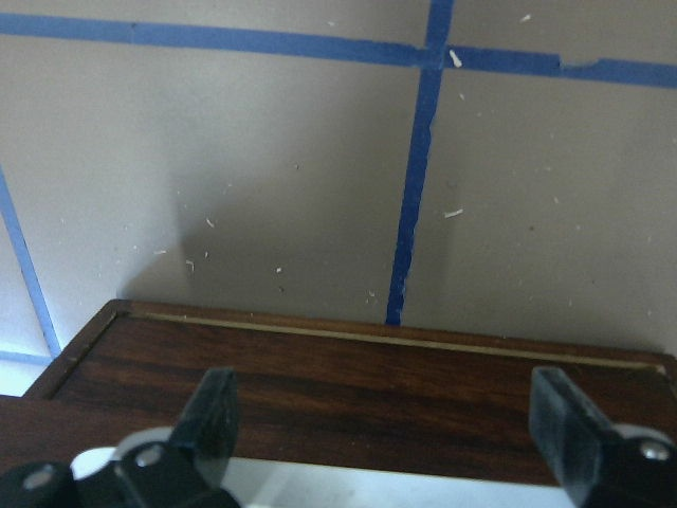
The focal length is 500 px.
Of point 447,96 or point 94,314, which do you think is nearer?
point 447,96

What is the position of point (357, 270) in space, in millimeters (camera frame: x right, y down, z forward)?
(6, 10, 288)

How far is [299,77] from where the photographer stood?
23.4 cm

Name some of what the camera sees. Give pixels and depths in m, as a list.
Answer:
- drawer (349, 349): 0.287 m

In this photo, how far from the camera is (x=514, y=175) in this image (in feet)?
0.81

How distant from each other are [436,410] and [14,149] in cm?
27.1

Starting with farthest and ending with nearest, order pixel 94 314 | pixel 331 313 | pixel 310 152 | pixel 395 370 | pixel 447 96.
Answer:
pixel 94 314, pixel 331 313, pixel 395 370, pixel 310 152, pixel 447 96

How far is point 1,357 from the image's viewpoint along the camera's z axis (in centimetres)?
37.1

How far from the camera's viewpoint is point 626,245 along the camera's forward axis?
25.8cm

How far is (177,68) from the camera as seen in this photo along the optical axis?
0.24 meters

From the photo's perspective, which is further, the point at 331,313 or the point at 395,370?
the point at 331,313

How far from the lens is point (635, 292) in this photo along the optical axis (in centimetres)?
27.2

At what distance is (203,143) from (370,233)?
3.96 inches

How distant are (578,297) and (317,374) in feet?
0.50

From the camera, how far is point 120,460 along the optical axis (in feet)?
0.32

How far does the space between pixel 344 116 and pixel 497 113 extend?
0.07 m

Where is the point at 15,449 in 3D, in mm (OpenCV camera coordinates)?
(-135, 80, 200)

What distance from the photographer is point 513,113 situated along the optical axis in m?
0.23
